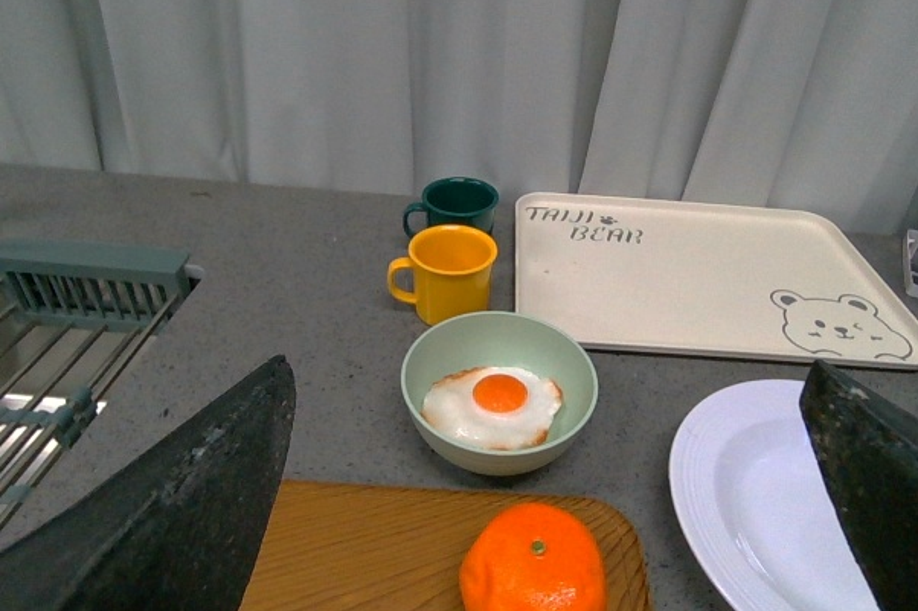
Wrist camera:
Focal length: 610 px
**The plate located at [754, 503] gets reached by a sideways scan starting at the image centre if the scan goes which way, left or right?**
right

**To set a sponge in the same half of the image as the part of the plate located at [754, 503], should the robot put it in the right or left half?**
right

